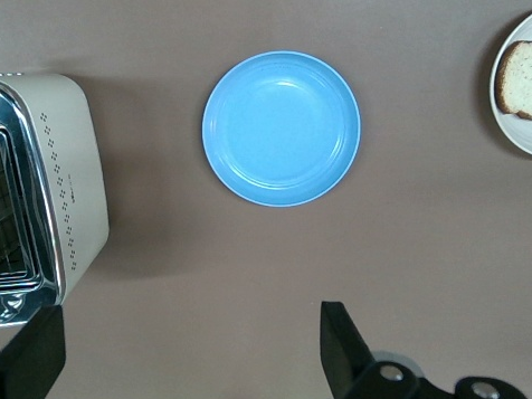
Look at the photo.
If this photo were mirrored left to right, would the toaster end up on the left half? no
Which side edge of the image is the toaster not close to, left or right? right
